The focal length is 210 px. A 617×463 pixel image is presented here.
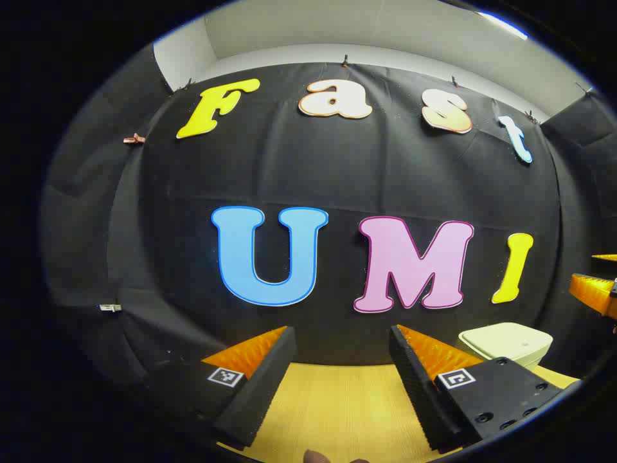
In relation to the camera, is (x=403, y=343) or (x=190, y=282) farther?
(x=190, y=282)

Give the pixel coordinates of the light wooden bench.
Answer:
(339,399)

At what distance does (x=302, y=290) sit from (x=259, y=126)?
0.587 meters

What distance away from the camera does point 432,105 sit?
1.694ft

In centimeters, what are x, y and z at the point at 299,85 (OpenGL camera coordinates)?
(-6.4, 61.3, -58.2)

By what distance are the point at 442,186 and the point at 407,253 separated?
0.838 ft

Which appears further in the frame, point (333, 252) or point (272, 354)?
point (333, 252)

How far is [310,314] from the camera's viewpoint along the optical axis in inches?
21.43

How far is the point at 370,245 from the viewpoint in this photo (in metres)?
0.519

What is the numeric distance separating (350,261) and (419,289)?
222 mm

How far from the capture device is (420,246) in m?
0.502

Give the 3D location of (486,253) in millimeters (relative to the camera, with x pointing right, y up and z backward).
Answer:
(558, -75, -470)

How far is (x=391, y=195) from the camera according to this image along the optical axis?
1.710ft

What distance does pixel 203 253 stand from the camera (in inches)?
22.34

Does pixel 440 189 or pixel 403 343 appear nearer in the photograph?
pixel 403 343

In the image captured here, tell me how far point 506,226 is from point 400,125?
546 mm

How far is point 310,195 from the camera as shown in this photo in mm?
544

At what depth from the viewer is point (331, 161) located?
54.6 centimetres
